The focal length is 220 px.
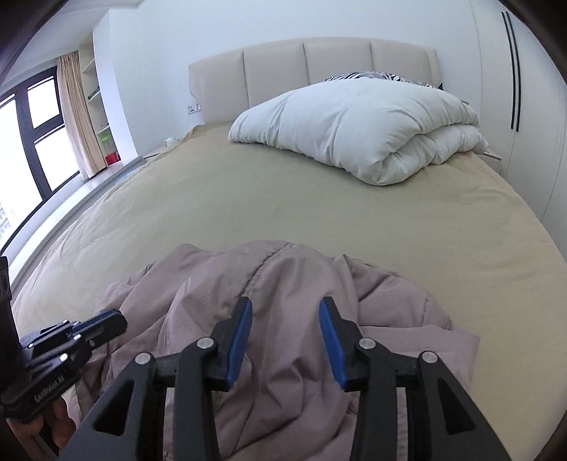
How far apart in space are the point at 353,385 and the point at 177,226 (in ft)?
1.63

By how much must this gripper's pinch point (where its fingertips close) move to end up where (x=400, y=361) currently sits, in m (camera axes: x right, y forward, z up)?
(0.045, -0.060, -0.010)

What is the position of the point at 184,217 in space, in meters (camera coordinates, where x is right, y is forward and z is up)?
(-0.247, 0.493, 0.066)

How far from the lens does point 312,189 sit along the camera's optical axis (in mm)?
513

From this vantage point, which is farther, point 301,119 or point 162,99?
point 162,99

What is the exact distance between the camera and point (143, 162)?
1647mm

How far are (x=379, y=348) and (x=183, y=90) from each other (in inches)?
87.34

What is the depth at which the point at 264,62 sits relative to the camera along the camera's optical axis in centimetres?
117.6

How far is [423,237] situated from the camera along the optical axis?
0.34 m

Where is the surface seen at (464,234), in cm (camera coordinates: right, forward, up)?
(34.9, 32.1, 2.0)

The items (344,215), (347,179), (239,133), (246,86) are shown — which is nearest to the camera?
(344,215)

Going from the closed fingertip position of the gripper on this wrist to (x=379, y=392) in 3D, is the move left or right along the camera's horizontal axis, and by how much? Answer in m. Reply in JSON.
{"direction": "right", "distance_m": 0.028}

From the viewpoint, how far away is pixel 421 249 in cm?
31.8

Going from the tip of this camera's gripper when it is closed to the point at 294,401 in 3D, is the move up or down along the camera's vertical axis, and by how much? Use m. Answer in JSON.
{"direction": "down", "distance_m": 0.076}

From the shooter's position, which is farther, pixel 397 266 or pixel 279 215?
pixel 279 215

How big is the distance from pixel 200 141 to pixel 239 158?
64.7cm

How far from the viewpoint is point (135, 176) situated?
0.91 meters

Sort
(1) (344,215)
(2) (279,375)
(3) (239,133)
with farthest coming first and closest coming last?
(3) (239,133), (1) (344,215), (2) (279,375)

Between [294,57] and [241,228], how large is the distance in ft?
4.86

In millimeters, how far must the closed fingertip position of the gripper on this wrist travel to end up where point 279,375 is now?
58

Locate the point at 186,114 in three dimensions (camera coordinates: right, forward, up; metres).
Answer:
(-0.912, 1.624, 1.208)

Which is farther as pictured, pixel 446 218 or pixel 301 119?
pixel 301 119

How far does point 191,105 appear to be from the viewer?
5.120ft

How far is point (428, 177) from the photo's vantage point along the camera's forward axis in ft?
1.58

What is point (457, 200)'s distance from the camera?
1.302ft

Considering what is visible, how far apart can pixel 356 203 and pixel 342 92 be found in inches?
12.76

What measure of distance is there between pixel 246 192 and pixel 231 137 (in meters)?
0.62
